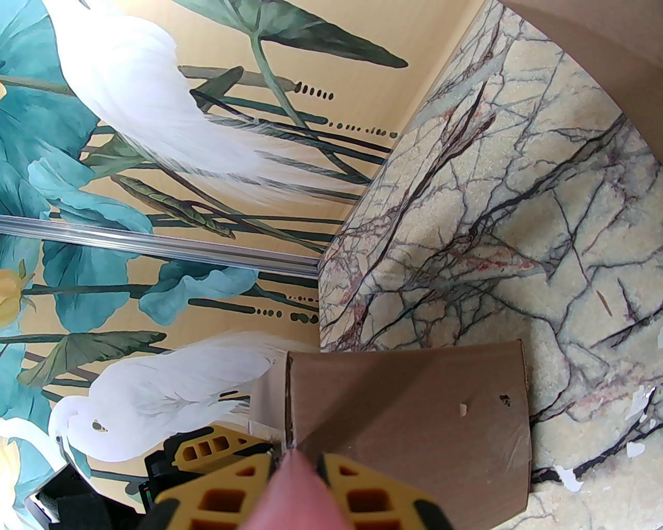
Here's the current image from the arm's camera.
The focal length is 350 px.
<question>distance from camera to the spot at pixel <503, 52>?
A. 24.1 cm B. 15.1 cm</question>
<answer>A</answer>
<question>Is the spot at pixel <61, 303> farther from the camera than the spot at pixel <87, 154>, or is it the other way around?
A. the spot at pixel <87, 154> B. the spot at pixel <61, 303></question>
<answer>B</answer>
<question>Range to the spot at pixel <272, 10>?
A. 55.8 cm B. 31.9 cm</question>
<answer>B</answer>
